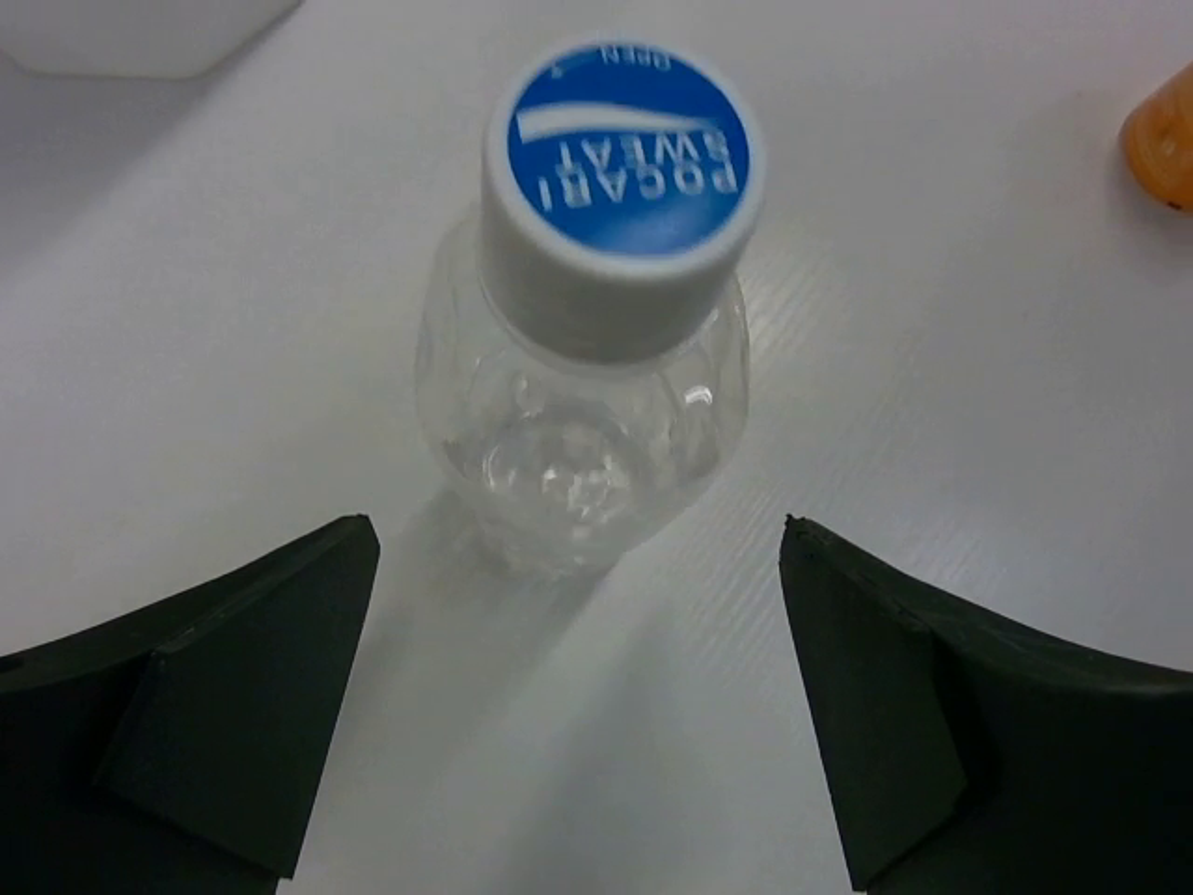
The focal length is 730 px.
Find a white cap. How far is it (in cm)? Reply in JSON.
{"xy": [623, 150], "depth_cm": 7.1}
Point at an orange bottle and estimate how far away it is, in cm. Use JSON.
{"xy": [1158, 131], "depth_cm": 31.5}
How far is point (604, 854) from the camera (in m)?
0.25
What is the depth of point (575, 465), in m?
0.12
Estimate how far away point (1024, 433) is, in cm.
29.8
